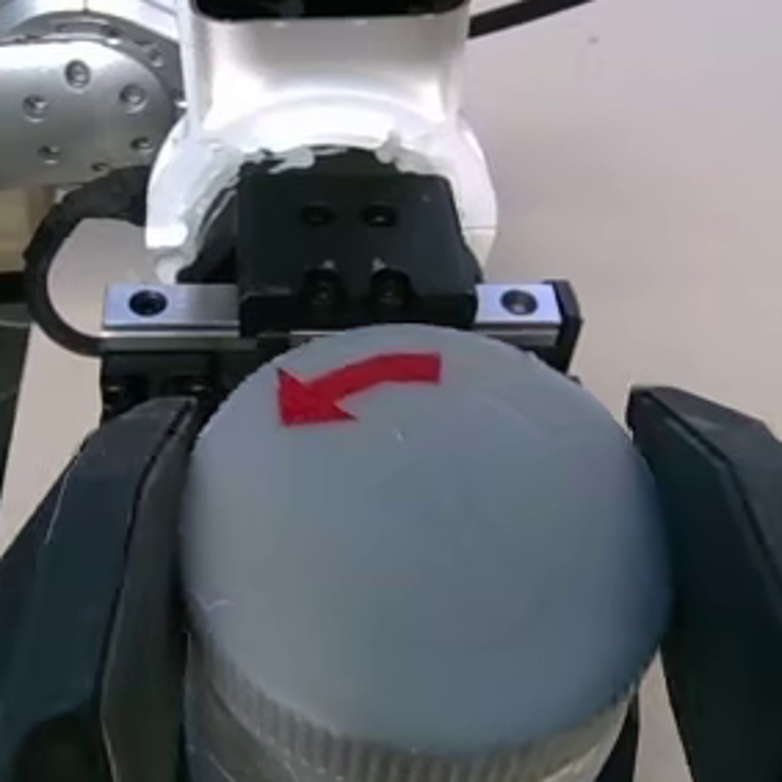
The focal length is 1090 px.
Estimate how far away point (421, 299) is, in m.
0.15
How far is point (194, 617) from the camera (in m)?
0.10
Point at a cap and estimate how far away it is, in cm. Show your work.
Position in the image: (415, 562)
Opposite edges: (183, 585), (663, 619)
Size in the image = √((663 − 183)² + (619 − 585)²) = 481 px
True size ≈ 4.6 cm
Depth = focal length × true size / size in the image = 1090 × 4.6 / 481 = 10.4 cm
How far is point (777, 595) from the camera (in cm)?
8.7
